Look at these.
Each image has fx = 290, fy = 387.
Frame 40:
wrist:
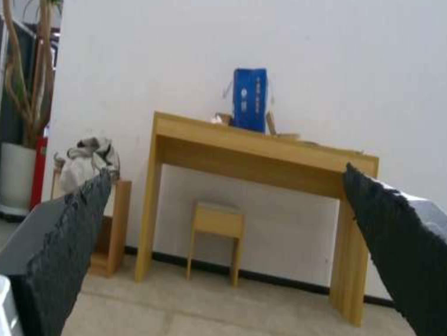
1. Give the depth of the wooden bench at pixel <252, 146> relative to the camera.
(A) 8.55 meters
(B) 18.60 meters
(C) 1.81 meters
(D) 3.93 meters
(C) 1.81 meters
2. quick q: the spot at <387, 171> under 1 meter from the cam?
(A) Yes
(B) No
(B) No
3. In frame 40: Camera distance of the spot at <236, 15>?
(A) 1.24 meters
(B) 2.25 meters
(B) 2.25 meters
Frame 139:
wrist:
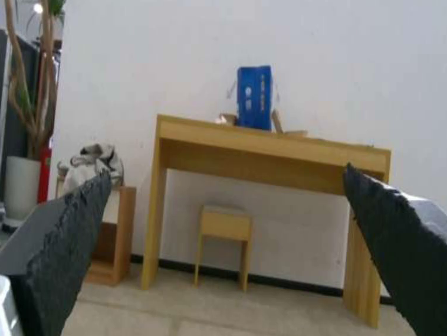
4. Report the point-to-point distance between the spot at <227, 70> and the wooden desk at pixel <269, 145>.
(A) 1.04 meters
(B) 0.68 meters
(B) 0.68 meters
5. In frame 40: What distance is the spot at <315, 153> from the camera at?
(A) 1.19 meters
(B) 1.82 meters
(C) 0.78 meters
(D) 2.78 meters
(B) 1.82 meters
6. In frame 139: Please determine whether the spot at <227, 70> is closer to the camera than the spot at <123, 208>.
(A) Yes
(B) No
(B) No
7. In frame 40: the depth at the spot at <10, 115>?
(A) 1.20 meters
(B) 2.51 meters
(B) 2.51 meters
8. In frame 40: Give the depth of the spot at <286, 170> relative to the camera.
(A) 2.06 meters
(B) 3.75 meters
(A) 2.06 meters
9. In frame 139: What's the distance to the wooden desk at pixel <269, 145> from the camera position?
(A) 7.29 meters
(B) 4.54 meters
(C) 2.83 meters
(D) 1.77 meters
(D) 1.77 meters
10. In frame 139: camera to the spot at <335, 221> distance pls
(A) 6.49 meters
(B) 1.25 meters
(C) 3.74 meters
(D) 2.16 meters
(D) 2.16 meters
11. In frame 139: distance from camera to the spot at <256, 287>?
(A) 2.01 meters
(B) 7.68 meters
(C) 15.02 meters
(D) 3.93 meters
(A) 2.01 meters
